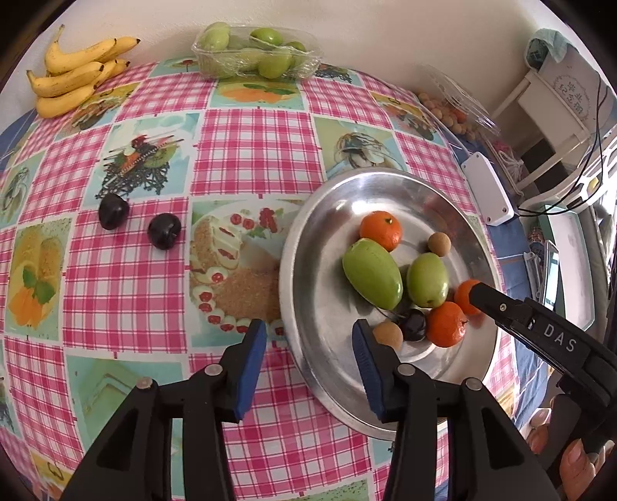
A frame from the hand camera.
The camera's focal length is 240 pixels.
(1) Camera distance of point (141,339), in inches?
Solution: 5.2
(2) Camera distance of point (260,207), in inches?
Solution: 7.5
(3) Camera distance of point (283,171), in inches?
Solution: 8.2
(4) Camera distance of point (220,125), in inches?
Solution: 8.2
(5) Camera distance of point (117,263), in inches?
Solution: 5.6
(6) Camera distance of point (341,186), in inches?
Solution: 7.1
